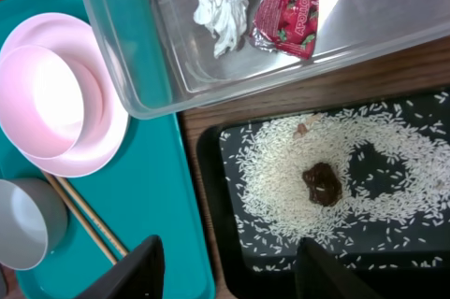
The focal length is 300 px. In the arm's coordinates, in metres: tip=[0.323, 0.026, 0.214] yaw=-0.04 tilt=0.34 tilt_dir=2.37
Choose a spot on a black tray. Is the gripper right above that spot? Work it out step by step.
Black tray: pixel (448, 284)
Where the gripper would land: (285, 134)
Error right in the image ≈ 0.157 m
Error up in the image ≈ -0.134 m
Image right, in the arm's axes = (cos(yaw), sin(yaw)) = (cos(-0.04), sin(-0.04)) = (0.999, -0.040)
Image up, in the arm's axes = (-sin(yaw), cos(yaw)) = (0.040, 0.999)
Move = error right × image right + error up × image up = 0.157 × (0.999, -0.040) + (-0.134) × (0.040, 0.999) = (0.151, -0.140) m
New position = tip + move = (0.323, 0.026) + (0.151, -0.140) = (0.474, -0.114) m
Length of the move = √(0.151² + (-0.140)²) = 0.206 m
Lined up (within 0.02 m)? 0.206 ≥ 0.02, so no
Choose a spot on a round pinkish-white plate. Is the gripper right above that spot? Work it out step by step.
Round pinkish-white plate: pixel (55, 31)
Where the gripper would land: (285, 134)
Error right in the image ≈ -0.260 m
Error up in the image ≈ 0.105 m
Image right, in the arm's axes = (cos(yaw), sin(yaw)) = (cos(-0.04), sin(-0.04)) = (0.999, -0.040)
Image up, in the arm's axes = (-sin(yaw), cos(yaw)) = (0.040, 0.999)
Move = error right × image right + error up × image up = -0.260 × (0.999, -0.040) + 0.105 × (0.040, 0.999) = (-0.256, 0.115) m
New position = tip + move = (0.323, 0.026) + (-0.256, 0.115) = (0.067, 0.141) m
Length of the move = √((-0.256)² + 0.115²) = 0.281 m
Lined up (within 0.02 m)? 0.281 ≥ 0.02, so no
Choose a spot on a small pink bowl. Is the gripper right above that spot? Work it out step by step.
Small pink bowl: pixel (47, 95)
Where the gripper would land: (285, 134)
Error right in the image ≈ -0.286 m
Error up in the image ≈ 0.032 m
Image right, in the arm's axes = (cos(yaw), sin(yaw)) = (cos(-0.04), sin(-0.04)) = (0.999, -0.040)
Image up, in the arm's axes = (-sin(yaw), cos(yaw)) = (0.040, 0.999)
Move = error right × image right + error up × image up = -0.286 × (0.999, -0.040) + 0.032 × (0.040, 0.999) = (-0.284, 0.043) m
New position = tip + move = (0.323, 0.026) + (-0.284, 0.043) = (0.039, 0.069) m
Length of the move = √((-0.284)² + 0.043²) = 0.287 m
Lined up (within 0.02 m)? 0.287 ≥ 0.02, so no
